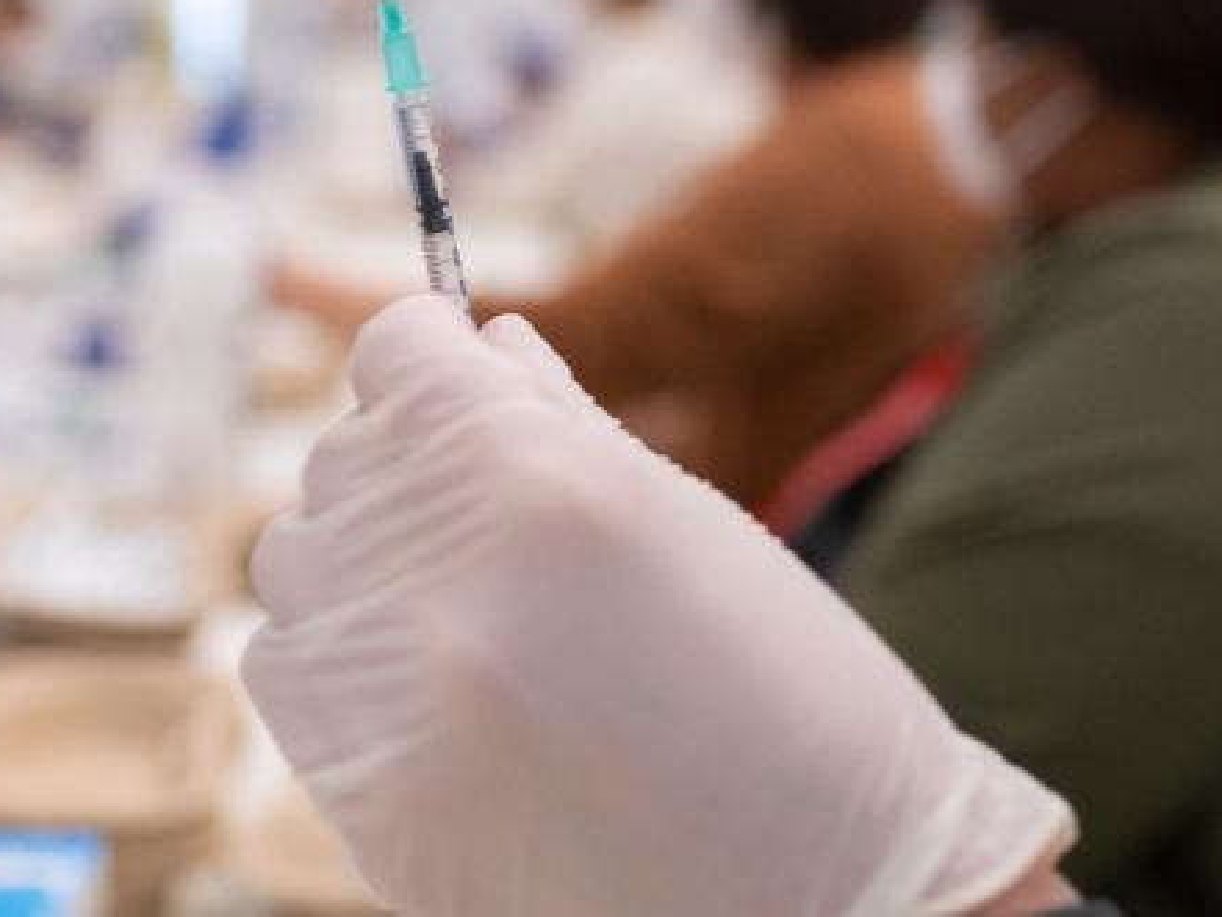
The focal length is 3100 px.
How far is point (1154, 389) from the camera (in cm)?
168.5
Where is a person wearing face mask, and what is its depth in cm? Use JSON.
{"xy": [791, 203], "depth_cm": 268.0}
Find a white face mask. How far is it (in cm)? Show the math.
Position in the image: (973, 131)
Edges: (926, 54), (1034, 170)
Apparent size = √((1034 − 926)² + (170 − 54)²) = 158 px
Physical size ≈ 10.7 cm
Distance from the camera = focal length × physical size ÷ apparent size = 3100 × 10.7 ÷ 158 = 209.9 cm
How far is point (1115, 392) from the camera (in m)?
1.694
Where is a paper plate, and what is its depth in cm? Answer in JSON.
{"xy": [67, 743], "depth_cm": 186.7}
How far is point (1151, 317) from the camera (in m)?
1.709
